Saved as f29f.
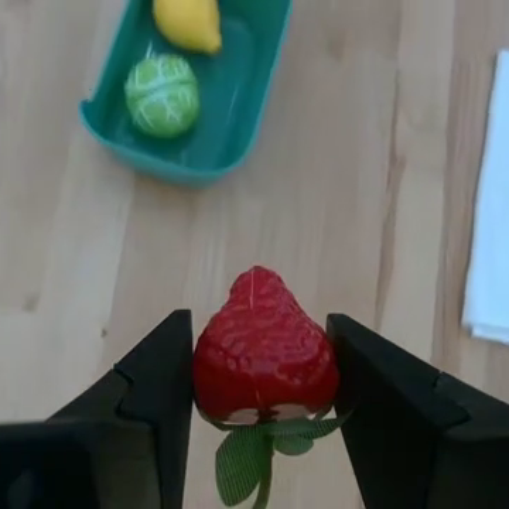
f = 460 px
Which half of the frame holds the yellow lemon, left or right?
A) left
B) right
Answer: A)
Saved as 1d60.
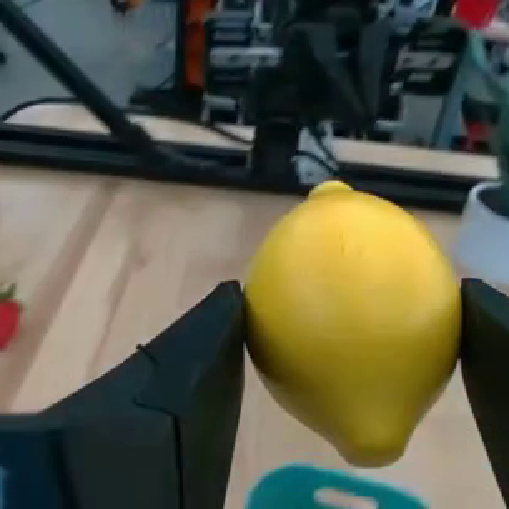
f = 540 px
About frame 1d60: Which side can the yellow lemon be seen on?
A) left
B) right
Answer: B)
